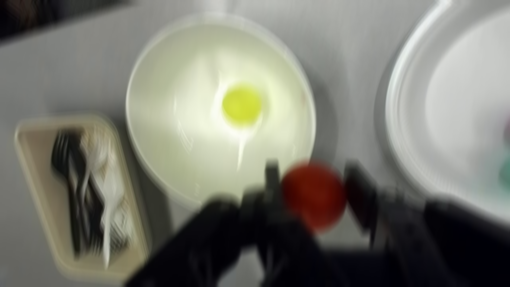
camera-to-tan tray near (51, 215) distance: 404 millimetres.
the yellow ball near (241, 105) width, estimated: 40 millimetres.
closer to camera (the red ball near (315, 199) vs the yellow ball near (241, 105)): The red ball.
